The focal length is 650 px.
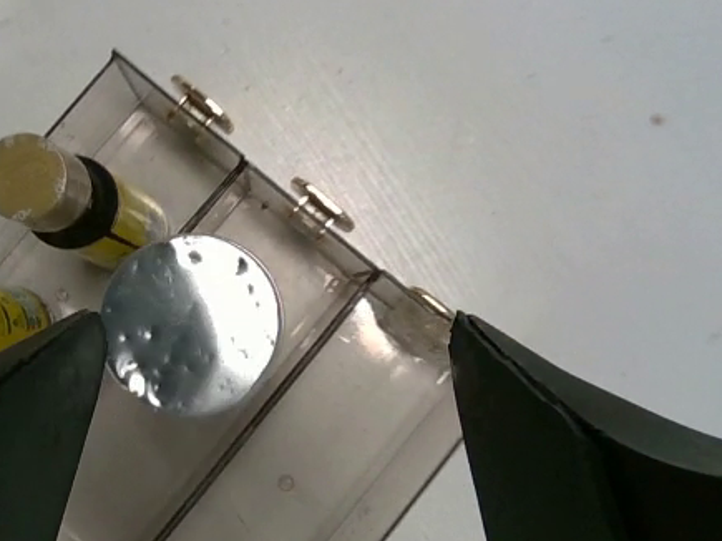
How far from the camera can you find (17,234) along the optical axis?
0.332 metres

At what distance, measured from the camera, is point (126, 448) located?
33.8 centimetres

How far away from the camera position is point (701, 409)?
38.6 centimetres

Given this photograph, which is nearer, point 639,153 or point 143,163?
point 143,163

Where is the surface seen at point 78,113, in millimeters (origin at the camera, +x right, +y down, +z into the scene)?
(-138, -77, 305)

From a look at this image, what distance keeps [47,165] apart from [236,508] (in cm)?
22.2

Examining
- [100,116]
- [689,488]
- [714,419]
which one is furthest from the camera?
[714,419]

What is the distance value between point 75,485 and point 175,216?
0.500ft

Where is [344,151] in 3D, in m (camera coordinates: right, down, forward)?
(-0.010, -0.067, 0.365)

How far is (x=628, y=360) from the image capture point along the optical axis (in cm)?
38.1

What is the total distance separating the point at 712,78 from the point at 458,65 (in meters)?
0.154

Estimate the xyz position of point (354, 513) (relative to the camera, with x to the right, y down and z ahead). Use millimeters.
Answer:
(-4, 131, 354)

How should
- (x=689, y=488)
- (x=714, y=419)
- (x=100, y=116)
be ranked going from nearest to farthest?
(x=689, y=488)
(x=100, y=116)
(x=714, y=419)

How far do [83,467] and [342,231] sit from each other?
0.616ft

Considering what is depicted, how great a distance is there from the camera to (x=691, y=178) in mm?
393

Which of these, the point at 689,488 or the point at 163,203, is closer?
the point at 689,488

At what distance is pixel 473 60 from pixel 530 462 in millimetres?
315

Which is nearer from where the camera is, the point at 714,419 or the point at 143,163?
the point at 143,163

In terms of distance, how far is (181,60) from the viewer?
1.162 feet

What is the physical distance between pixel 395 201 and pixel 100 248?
0.169 metres

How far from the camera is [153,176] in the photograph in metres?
0.348

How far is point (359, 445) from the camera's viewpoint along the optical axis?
356 millimetres

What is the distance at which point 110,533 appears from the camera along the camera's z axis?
33.5 centimetres
